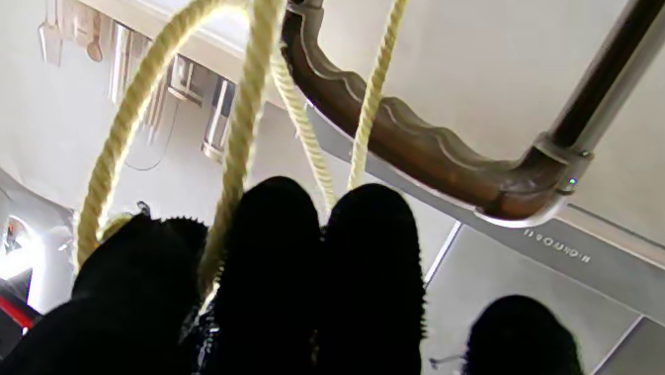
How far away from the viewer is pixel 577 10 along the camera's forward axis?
0.451 m

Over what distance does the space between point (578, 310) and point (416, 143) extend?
37.2 centimetres

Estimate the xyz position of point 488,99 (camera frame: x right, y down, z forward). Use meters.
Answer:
(0.125, -0.070, 0.493)

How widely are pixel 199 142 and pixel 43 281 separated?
441 millimetres

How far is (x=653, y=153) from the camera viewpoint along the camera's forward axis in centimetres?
44.9

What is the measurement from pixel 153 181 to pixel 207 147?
0.398 feet

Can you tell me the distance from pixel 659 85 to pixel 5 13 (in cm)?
86.1

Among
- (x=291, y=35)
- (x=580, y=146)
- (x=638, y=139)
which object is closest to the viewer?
(x=580, y=146)

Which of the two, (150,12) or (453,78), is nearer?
(453,78)

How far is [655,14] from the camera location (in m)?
0.143

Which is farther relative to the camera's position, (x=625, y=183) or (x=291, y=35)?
(x=625, y=183)

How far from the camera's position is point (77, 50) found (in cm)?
75.3

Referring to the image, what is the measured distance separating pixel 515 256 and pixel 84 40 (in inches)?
24.42

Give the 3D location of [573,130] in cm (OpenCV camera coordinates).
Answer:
(6.1, -1.4, 15.6)

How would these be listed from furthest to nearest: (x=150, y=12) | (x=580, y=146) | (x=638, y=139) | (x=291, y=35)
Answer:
(x=150, y=12), (x=638, y=139), (x=291, y=35), (x=580, y=146)

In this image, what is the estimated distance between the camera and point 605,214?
469 mm

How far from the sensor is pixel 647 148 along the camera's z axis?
0.450 metres

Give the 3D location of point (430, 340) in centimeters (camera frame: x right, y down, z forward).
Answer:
(9.7, 15.7, 56.1)

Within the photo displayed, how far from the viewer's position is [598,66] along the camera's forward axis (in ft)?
0.498

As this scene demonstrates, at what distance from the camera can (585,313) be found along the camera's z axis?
48.8 cm

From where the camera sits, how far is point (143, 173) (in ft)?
2.395

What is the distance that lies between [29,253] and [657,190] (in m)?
0.440
